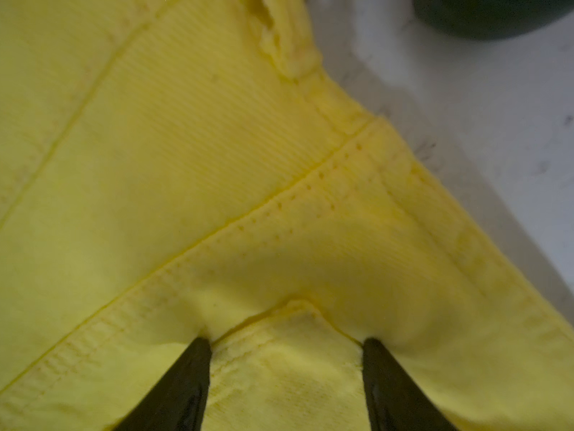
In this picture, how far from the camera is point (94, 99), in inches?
2.6

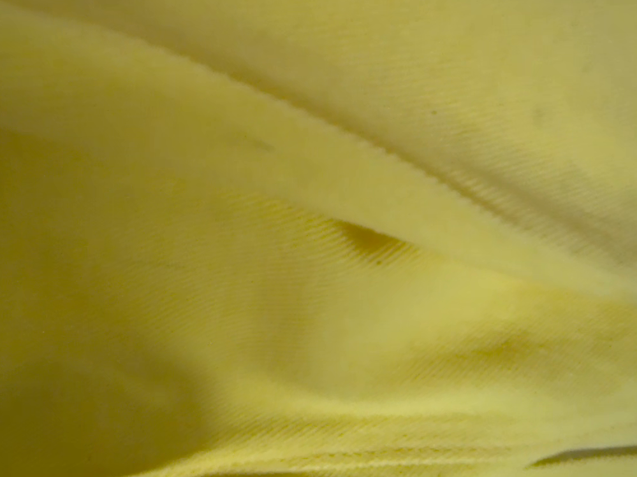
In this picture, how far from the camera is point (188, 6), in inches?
3.2

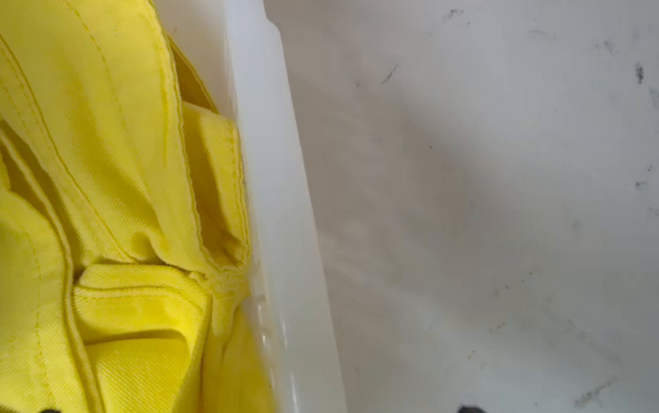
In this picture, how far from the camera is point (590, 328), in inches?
8.9

